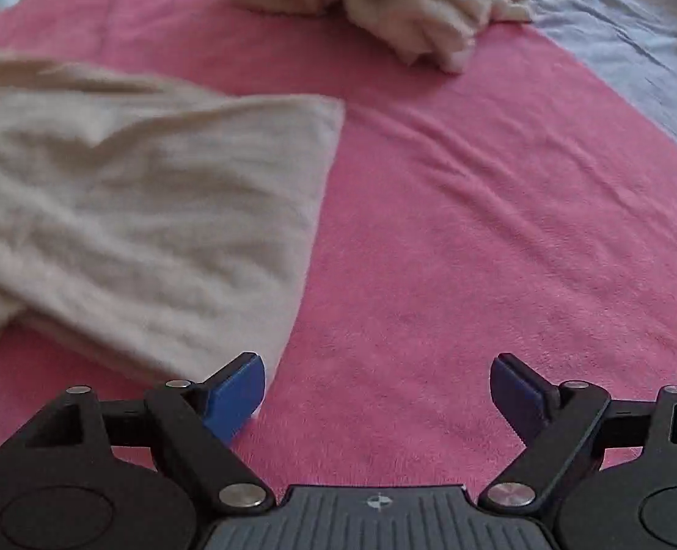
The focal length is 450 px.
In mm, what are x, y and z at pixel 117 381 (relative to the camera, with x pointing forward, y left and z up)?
(198, 107, -52)

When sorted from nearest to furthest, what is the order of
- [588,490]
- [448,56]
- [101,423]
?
1. [588,490]
2. [101,423]
3. [448,56]

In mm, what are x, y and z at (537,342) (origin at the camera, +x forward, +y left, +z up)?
(225, -105, -37)

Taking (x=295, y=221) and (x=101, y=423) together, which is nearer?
(x=101, y=423)

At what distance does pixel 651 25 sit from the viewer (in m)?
0.436

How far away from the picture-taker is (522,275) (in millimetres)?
244

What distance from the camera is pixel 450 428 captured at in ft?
0.658

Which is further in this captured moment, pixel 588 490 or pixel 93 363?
pixel 93 363

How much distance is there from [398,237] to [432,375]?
0.080 meters

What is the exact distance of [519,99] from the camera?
12.62 inches

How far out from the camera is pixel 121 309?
7.84 inches

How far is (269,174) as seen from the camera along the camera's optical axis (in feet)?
0.773

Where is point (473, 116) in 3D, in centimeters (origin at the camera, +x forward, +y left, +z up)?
(30.4, -9.6, 11.4)

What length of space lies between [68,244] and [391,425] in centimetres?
18.7

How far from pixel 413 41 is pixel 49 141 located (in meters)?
0.257

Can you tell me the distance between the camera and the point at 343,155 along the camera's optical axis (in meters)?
0.278

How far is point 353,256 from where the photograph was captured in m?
0.244

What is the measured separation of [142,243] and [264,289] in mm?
69

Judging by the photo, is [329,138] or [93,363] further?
[329,138]

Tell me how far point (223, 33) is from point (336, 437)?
32.6 cm

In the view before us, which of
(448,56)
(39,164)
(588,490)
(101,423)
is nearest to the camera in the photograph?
(588,490)

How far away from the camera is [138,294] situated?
20.4 cm

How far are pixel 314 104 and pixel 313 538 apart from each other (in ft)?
0.828
